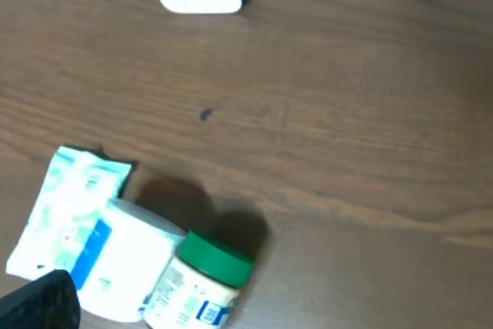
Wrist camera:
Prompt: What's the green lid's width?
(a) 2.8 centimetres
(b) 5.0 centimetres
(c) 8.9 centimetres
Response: (a)

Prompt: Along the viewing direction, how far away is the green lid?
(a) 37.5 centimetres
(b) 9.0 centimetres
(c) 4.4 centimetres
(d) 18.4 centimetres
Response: (a)

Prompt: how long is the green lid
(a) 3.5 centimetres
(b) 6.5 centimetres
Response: (b)

